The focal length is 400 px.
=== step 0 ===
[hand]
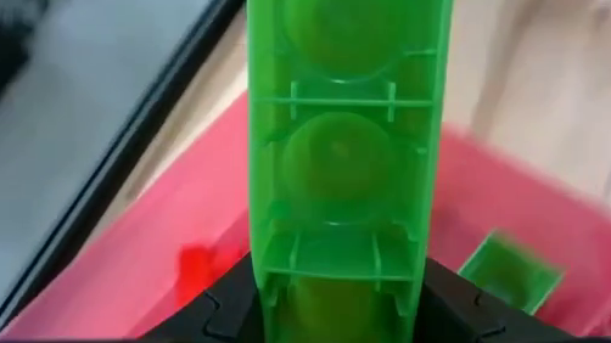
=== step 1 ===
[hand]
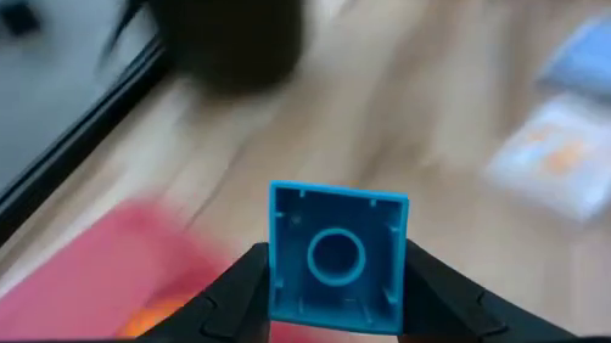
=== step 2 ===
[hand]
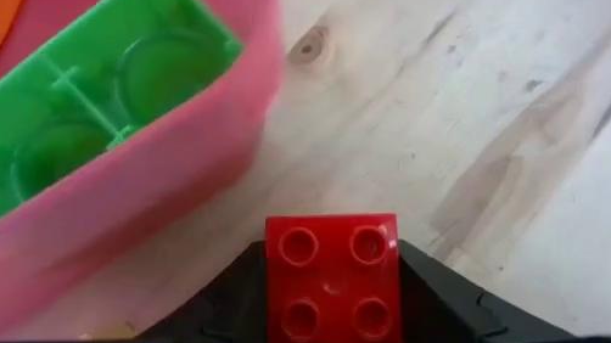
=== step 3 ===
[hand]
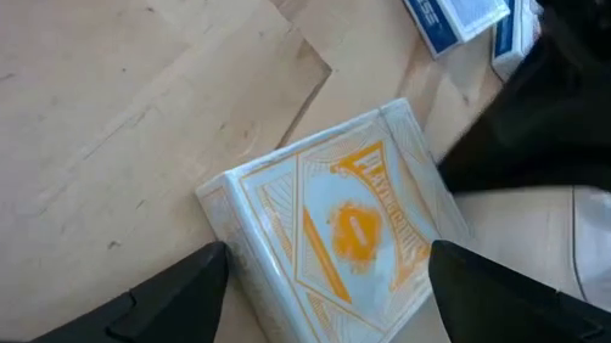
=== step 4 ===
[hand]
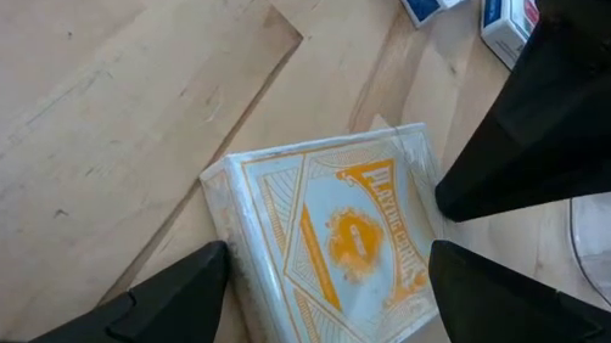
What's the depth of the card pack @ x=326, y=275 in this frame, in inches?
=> approximately 4.1 in
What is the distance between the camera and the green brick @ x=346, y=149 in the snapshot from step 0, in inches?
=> approximately 3.0 in
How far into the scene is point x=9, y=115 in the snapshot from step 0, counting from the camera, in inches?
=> approximately 79.9 in
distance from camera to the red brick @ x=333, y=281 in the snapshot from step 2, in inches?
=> approximately 3.5 in
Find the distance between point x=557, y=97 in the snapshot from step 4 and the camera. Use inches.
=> approximately 5.0 in
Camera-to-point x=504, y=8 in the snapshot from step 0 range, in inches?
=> approximately 11.0 in
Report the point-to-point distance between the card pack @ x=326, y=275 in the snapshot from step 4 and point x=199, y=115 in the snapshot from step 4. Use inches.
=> approximately 2.2 in
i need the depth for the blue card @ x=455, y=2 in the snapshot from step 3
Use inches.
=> approximately 8.0 in
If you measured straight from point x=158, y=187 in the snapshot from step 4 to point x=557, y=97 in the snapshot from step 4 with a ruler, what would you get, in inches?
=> approximately 4.9 in
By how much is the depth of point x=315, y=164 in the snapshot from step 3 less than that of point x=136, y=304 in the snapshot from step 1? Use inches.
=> 4.6 in
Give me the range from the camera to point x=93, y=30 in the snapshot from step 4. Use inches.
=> approximately 4.1 in
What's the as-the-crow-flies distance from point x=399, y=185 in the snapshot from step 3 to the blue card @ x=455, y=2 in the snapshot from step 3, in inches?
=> approximately 4.7 in
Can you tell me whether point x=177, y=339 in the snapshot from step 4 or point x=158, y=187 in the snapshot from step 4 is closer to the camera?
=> point x=177, y=339 in the snapshot from step 4
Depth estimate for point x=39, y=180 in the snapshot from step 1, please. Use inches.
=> approximately 11.7 in
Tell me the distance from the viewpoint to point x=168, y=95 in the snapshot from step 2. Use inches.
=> approximately 3.5 in
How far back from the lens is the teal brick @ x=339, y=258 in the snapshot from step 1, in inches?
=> approximately 3.5 in
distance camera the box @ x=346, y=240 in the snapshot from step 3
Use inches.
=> approximately 4.5 in
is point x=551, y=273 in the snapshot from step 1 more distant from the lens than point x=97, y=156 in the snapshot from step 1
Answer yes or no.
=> no
